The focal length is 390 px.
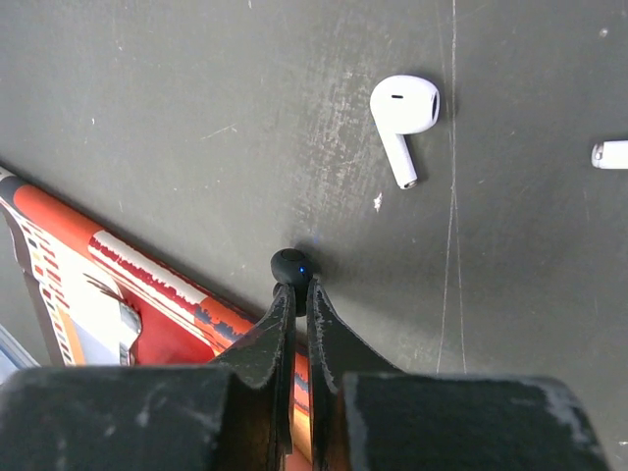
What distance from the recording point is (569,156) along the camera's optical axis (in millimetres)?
93

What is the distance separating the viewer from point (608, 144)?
0.283ft

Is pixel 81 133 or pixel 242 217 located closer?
pixel 242 217

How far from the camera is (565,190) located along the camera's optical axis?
9.6 centimetres

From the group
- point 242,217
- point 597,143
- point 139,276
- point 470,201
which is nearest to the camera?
point 597,143

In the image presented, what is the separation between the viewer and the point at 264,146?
0.478ft

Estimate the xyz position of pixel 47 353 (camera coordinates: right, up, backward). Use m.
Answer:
(-0.310, -0.134, -0.443)

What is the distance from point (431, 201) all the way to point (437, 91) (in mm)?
32

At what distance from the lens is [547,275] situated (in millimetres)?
106

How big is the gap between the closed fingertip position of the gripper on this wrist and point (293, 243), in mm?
20

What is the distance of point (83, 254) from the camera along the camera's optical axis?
245mm

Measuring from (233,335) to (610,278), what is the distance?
0.142 m

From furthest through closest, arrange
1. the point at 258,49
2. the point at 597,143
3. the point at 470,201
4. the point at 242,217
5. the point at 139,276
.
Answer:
the point at 139,276 > the point at 242,217 > the point at 258,49 > the point at 470,201 > the point at 597,143

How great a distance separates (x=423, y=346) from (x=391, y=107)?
8.5 centimetres

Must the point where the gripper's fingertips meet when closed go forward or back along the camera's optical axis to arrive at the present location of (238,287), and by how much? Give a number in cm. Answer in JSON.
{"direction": "forward", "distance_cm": 3.8}

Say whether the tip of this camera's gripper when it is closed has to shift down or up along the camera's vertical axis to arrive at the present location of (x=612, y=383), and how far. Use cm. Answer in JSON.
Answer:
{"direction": "down", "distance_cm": 2.1}

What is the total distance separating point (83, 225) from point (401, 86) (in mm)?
216

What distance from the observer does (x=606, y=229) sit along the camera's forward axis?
0.094 m

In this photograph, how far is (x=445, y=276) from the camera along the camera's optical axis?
124 millimetres

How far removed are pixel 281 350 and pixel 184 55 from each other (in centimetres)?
12.6

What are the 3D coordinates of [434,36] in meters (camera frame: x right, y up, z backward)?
(0.032, 0.053, -0.100)

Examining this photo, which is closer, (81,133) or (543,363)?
(543,363)

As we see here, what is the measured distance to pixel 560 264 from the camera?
0.103 metres

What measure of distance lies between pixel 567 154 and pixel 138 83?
17.0 cm

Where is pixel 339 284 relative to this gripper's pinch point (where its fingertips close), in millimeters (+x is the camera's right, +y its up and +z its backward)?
(14, 2, -1)

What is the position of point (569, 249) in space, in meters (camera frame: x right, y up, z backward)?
(0.068, -0.003, -0.101)
